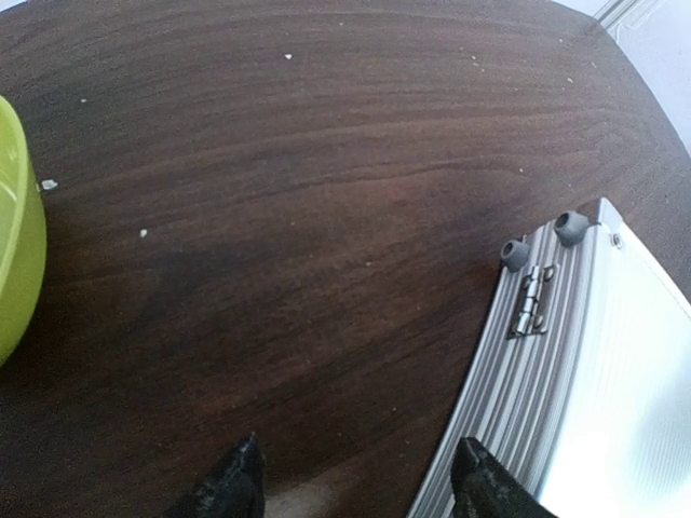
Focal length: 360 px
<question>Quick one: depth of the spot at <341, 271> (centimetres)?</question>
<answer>14.9 centimetres, roughly.</answer>
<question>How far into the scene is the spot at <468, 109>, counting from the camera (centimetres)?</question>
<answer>That's 20.8 centimetres.</answer>
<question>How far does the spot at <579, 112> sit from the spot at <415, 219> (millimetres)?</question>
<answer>233 millimetres or so.</answer>
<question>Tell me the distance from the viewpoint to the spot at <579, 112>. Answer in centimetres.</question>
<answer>It's roughly 26.6 centimetres from the lens.</answer>
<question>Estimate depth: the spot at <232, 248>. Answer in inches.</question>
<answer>That's 5.4 inches.</answer>
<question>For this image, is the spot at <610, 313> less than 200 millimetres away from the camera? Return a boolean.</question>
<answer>True</answer>
